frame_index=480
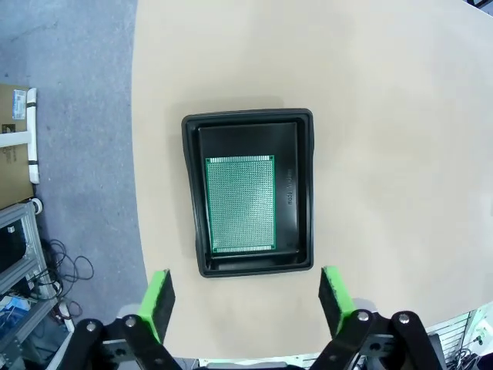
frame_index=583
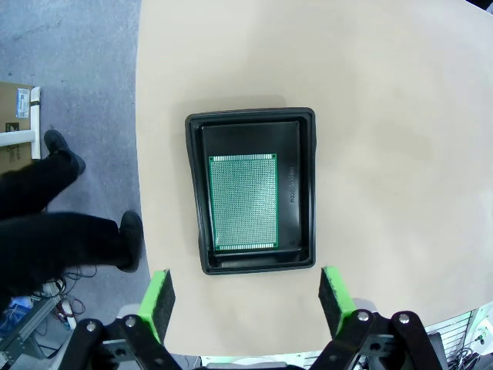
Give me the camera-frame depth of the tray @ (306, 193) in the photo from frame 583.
0.309 m.
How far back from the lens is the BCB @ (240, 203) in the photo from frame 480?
0.328 m.
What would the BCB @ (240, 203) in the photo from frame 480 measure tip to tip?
0.118 m.
